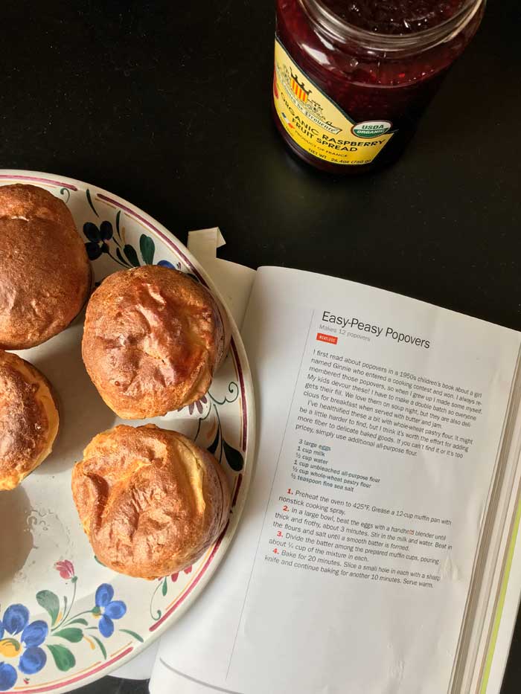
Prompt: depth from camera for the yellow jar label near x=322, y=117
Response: 40.5 centimeters

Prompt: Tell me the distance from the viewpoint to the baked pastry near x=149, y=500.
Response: 39.5 centimeters

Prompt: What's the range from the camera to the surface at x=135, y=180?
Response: 46.9 centimeters

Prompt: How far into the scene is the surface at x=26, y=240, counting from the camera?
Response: 40.2 centimeters

